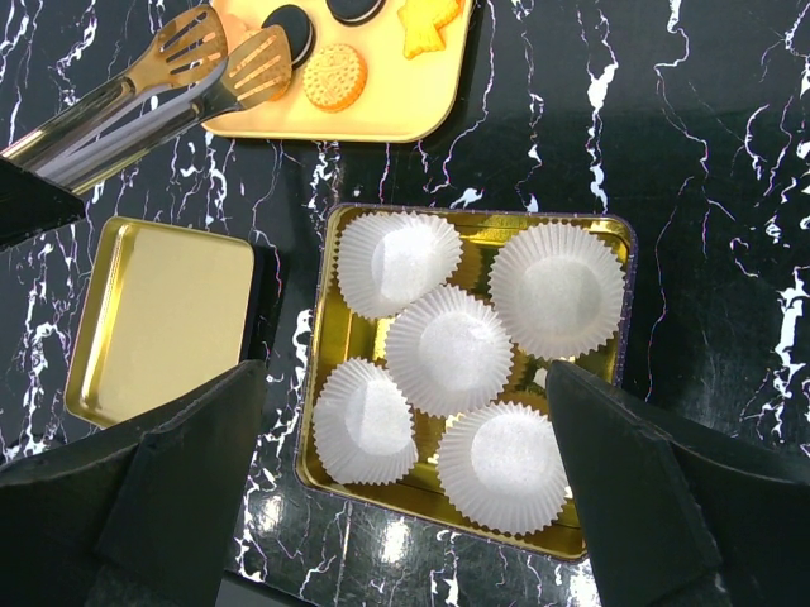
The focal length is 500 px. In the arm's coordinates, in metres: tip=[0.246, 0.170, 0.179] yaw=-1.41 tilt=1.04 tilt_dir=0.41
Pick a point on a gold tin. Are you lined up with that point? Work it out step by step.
Gold tin: pixel (161, 329)
Going straight down, the gripper lands at: (501, 370)
Gap right in the image ≈ -0.288 m
Gap up in the image ≈ 0.036 m
Image right, in the arm's axes = (cos(yaw), sin(yaw)) = (cos(-1.41), sin(-1.41)) = (0.160, -0.987)
Image up, in the arm's axes = (-sin(yaw), cos(yaw)) = (0.987, 0.160)
Move = gap right * image right + gap up * image up = -0.288 * (0.160, -0.987) + 0.036 * (0.987, 0.160) = (-0.011, 0.290) m
Target = tip + move = (0.246, 0.170) + (-0.011, 0.290) = (0.235, 0.460) m
Length of the move = sqrt((-0.011)^2 + 0.290^2) = 0.290 m
Lined up (within 0.02 m)? 0.290 >= 0.02, so no
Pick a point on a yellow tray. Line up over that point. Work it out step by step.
Yellow tray: pixel (406, 100)
Going straight down, the gripper lands at: (501, 370)
Gap right in the image ≈ -0.063 m
Gap up in the image ≈ 0.184 m
Image right, in the arm's axes = (cos(yaw), sin(yaw)) = (cos(-1.41), sin(-1.41)) = (0.160, -0.987)
Image up, in the arm's axes = (-sin(yaw), cos(yaw)) = (0.987, 0.160)
Move = gap right * image right + gap up * image up = -0.063 * (0.160, -0.987) + 0.184 * (0.987, 0.160) = (0.172, 0.092) m
Target = tip + move = (0.246, 0.170) + (0.172, 0.092) = (0.418, 0.262) m
Length of the move = sqrt(0.172^2 + 0.092^2) = 0.195 m
Lined up already (within 0.02 m)? 0.195 >= 0.02, so no
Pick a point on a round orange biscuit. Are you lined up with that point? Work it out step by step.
Round orange biscuit: pixel (336, 72)
Going straight down, the gripper lands at: (501, 370)
Gap right in the image ≈ -0.112 m
Gap up in the image ≈ 0.209 m
Image right, in the arm's axes = (cos(yaw), sin(yaw)) = (cos(-1.41), sin(-1.41)) = (0.160, -0.987)
Image up, in the arm's axes = (-sin(yaw), cos(yaw)) = (0.987, 0.160)
Move = gap right * image right + gap up * image up = -0.112 * (0.160, -0.987) + 0.209 * (0.987, 0.160) = (0.188, 0.144) m
Target = tip + move = (0.246, 0.170) + (0.188, 0.144) = (0.434, 0.314) m
Length of the move = sqrt(0.188^2 + 0.144^2) = 0.237 m
Lined up (within 0.02 m)? 0.237 >= 0.02, so no
